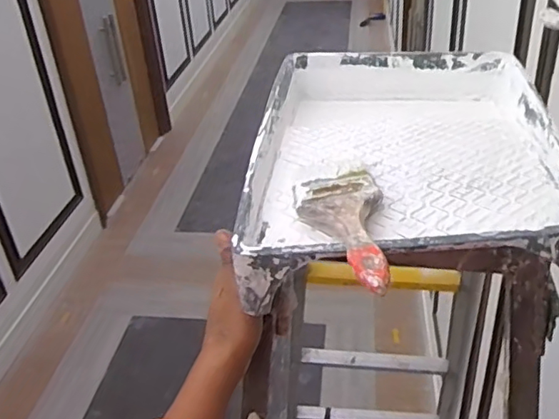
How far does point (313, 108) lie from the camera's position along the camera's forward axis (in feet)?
2.338

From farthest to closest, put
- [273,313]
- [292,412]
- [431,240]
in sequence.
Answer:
[292,412] > [273,313] > [431,240]

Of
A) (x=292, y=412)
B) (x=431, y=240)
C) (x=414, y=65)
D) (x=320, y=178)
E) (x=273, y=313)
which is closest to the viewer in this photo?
(x=431, y=240)

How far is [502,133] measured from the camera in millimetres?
562

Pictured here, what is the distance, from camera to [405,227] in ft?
1.481

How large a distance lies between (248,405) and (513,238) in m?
0.340

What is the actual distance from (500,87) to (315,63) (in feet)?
0.781

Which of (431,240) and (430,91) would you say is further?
(430,91)

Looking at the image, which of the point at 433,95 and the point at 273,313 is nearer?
the point at 273,313

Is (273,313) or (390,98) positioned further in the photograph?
(390,98)

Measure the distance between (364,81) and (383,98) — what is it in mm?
34

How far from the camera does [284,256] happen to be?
43.5 centimetres

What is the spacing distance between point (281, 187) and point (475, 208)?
18.2cm

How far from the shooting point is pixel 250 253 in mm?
438

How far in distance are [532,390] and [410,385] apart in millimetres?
2259

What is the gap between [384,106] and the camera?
2.345 ft

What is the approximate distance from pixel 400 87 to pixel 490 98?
116 millimetres

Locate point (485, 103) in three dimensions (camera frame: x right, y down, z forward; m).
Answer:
(0.268, -0.138, 0.691)

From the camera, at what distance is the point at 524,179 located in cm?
47.8

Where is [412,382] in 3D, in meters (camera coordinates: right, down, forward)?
(0.632, 0.810, 2.646)

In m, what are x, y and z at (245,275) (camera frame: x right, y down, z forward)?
(-0.027, 0.052, 0.455)

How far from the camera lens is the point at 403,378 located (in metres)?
2.660

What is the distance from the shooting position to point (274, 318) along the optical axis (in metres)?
0.563
